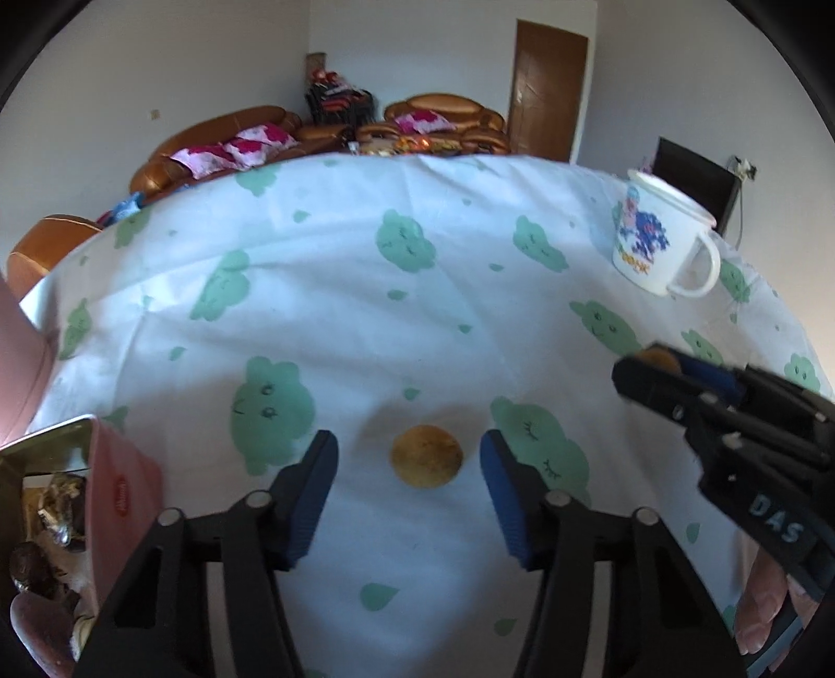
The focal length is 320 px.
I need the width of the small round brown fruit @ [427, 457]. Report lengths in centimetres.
2.6 centimetres
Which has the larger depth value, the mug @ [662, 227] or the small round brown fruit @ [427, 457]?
the mug
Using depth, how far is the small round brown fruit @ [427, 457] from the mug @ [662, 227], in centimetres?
26.2 centimetres
